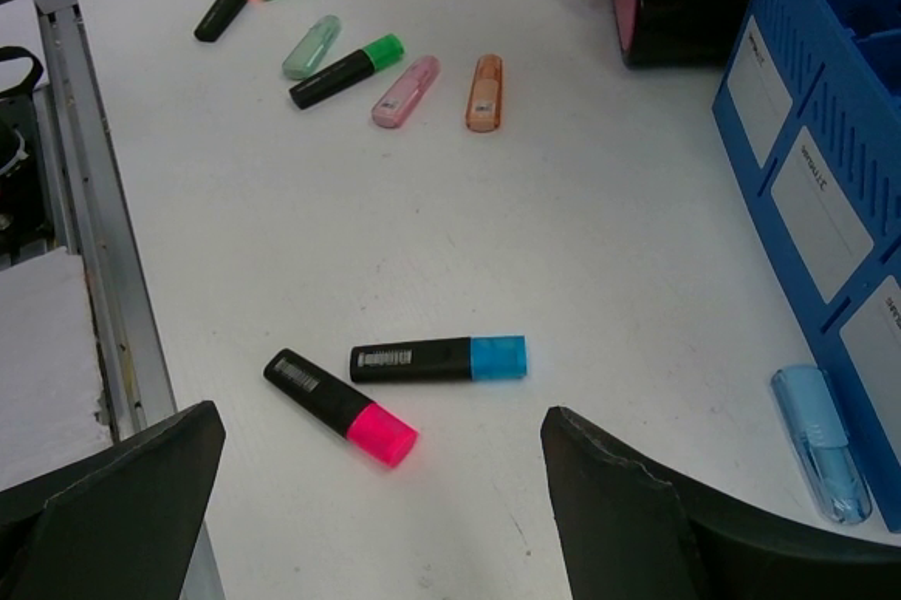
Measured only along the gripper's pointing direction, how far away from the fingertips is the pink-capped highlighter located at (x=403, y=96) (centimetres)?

About 38.8 cm along the axis.

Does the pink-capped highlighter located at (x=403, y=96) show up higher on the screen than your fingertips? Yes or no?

Yes.

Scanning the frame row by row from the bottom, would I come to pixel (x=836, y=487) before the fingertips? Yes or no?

Yes.

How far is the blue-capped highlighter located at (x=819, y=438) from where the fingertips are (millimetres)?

It's 270 mm.

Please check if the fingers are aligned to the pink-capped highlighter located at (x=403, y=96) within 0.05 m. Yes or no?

no

